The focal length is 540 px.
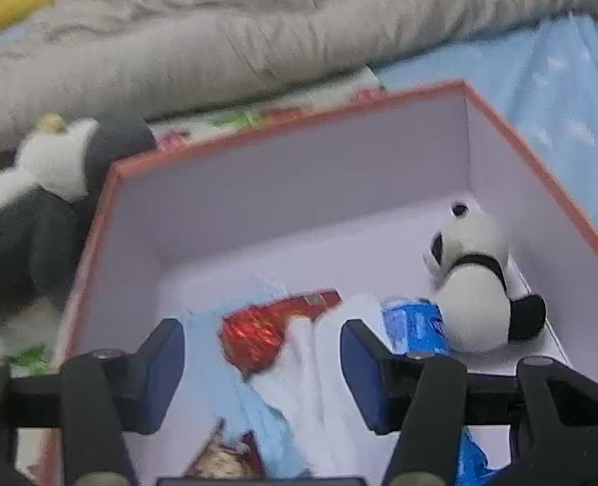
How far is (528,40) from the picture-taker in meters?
0.70

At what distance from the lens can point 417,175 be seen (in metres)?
0.48

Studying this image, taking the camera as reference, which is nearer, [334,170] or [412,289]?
[412,289]

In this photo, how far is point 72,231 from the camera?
1.632ft

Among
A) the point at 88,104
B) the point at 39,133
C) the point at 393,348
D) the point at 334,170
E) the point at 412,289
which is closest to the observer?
the point at 393,348

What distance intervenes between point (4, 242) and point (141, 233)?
0.13 meters

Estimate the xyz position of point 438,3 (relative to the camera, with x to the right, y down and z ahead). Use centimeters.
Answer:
(20.5, -33.7, 69.8)

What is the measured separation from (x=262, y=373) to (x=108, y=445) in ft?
1.06

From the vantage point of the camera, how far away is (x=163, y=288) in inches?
19.10

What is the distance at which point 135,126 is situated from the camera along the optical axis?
54.3cm

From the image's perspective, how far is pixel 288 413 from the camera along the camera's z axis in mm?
345

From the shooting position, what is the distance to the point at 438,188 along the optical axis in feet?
1.61

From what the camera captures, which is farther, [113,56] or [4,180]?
[113,56]

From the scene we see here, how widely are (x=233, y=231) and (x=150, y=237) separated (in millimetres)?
76

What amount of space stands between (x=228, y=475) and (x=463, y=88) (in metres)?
0.35

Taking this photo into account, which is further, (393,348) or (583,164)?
(583,164)

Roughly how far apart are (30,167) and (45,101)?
228 mm

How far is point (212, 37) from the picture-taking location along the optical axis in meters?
0.68

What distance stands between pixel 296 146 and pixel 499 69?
367 millimetres

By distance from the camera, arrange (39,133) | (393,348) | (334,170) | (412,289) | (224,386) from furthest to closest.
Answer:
(39,133) → (334,170) → (412,289) → (224,386) → (393,348)

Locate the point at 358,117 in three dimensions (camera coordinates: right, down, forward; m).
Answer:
(0.050, -0.104, 0.438)

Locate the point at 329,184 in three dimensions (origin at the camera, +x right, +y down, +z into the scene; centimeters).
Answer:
(2.7, -5.2, 47.5)

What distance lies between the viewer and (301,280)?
0.46 m
